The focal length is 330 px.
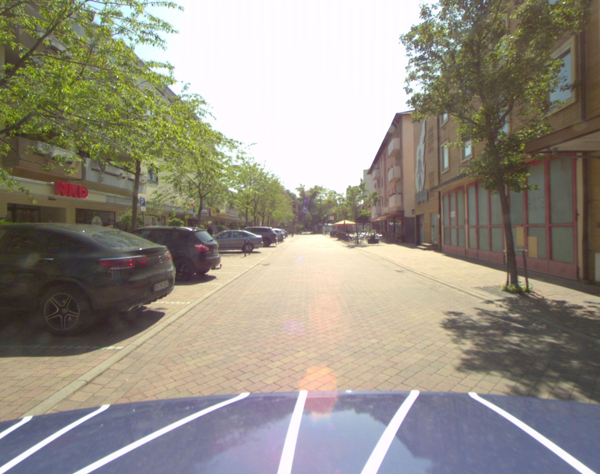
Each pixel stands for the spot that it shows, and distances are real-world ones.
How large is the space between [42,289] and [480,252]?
14.9 metres

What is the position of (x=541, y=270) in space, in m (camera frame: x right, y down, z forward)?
(7.26, 0.98, 9.80)

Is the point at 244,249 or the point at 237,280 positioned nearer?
the point at 237,280

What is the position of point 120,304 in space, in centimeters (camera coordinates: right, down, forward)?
(-251, 94, 471)

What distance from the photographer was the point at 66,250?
15.9ft

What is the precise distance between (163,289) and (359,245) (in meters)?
26.4

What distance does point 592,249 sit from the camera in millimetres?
7823

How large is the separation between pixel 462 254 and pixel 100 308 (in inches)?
627

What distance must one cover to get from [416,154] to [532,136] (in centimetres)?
1852

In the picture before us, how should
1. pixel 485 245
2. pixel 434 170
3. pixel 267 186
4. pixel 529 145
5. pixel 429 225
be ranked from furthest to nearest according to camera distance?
1. pixel 267 186
2. pixel 429 225
3. pixel 434 170
4. pixel 485 245
5. pixel 529 145

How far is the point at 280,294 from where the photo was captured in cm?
829

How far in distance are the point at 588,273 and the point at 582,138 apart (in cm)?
416

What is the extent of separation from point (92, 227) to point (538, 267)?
2483 centimetres

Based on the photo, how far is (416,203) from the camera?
2656cm

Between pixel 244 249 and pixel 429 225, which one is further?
pixel 429 225

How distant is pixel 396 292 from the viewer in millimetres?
8518

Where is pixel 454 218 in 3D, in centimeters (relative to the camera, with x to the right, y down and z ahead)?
(826, -102, 1745)

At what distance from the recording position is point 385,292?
335 inches

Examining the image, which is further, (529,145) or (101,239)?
(529,145)

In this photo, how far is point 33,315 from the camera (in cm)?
464

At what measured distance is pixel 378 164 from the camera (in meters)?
53.3

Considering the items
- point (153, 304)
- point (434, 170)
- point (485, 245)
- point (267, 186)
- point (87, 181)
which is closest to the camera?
point (153, 304)

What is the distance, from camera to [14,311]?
4746 millimetres
